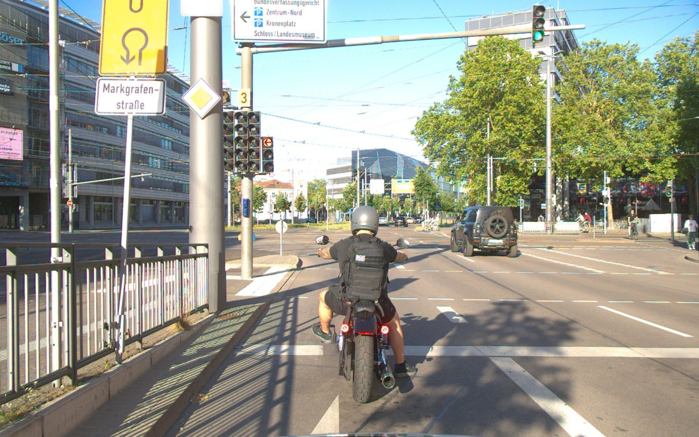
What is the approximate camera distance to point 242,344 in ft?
23.1

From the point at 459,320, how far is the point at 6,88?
69.9 meters

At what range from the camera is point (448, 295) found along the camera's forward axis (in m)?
11.6

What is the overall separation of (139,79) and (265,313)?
4.73 m

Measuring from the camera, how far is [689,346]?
7.19 m

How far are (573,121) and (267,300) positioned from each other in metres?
58.2

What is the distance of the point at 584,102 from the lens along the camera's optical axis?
68456mm

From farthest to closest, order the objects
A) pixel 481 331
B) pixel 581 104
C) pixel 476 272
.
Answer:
pixel 581 104
pixel 476 272
pixel 481 331

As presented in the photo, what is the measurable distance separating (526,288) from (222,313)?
726cm

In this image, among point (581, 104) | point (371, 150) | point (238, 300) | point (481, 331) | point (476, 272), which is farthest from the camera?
point (581, 104)

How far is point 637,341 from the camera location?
755 centimetres

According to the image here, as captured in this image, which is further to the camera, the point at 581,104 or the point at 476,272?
the point at 581,104

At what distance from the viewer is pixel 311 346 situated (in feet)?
46.7

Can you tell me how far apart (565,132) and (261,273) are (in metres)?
54.5

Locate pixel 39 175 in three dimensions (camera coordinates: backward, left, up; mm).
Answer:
(-72318, 38881, 4590)

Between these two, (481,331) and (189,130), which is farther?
(481,331)

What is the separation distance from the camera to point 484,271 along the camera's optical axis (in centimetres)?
1706

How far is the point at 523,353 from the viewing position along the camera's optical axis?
6734 millimetres

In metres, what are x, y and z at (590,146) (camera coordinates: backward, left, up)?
(-60.08, -24.06, 6.64)

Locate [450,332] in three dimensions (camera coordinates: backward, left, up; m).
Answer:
(-7.84, -1.26, -1.50)

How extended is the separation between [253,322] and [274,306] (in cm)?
156

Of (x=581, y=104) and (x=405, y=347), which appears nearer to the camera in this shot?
(x=405, y=347)

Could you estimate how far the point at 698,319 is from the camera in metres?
9.16
